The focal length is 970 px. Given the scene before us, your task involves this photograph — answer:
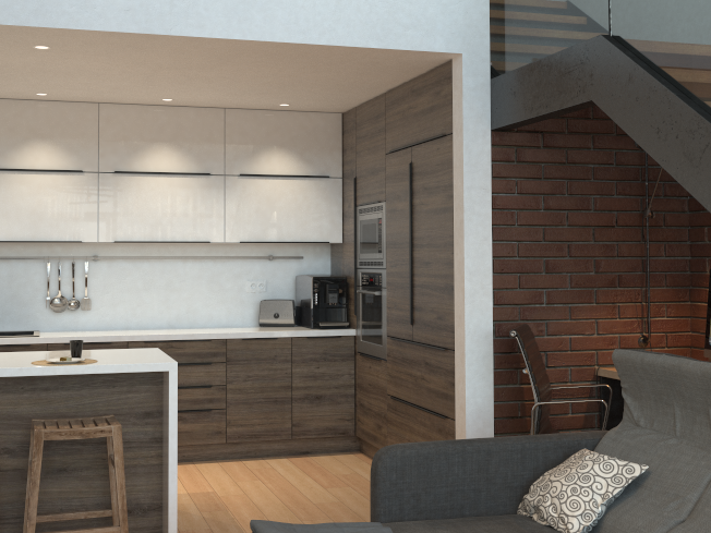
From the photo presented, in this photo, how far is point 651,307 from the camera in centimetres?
535

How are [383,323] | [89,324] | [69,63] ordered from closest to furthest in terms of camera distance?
[69,63] → [383,323] → [89,324]

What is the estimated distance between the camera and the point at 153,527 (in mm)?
4740

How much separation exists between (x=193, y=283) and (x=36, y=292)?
1086 mm

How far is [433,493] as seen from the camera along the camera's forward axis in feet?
11.6

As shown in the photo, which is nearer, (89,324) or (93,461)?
(93,461)

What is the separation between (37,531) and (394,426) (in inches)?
89.3

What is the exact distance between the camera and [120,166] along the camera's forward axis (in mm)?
6488

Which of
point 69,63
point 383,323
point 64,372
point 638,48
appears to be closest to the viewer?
point 638,48

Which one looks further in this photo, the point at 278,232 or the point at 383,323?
the point at 278,232

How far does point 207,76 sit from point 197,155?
1.15m

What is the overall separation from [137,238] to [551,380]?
2963mm

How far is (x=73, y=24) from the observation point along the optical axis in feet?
14.4

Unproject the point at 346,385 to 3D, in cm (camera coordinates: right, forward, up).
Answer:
(-7, 672, -82)

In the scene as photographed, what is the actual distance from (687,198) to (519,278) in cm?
113

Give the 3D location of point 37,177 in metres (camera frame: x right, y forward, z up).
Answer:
(-2.10, 6.32, 0.59)

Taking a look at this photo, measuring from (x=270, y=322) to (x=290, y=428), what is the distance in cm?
81

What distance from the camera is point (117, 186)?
6.48 meters

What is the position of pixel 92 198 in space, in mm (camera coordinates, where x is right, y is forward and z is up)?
(-1769, 6434, 454)

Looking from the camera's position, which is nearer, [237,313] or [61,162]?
[61,162]

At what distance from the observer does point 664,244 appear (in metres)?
5.39

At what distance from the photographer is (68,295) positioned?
6693 millimetres

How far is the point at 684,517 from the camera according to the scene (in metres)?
3.12
